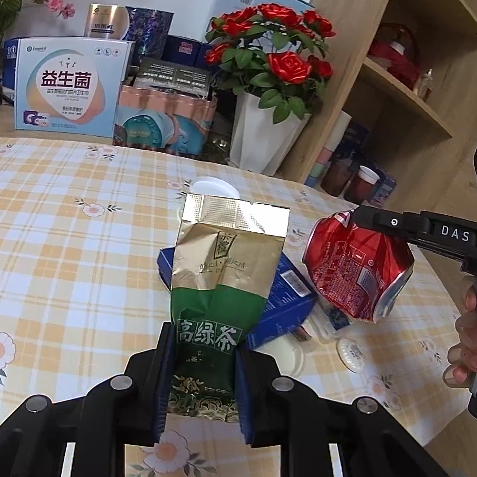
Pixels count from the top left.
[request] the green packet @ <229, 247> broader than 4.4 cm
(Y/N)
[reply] N
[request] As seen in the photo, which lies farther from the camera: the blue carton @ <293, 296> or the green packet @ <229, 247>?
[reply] The blue carton
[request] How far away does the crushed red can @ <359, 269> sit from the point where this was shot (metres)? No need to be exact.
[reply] 0.22 m
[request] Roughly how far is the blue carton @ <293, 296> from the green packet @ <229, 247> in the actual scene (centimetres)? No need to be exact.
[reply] 23 cm
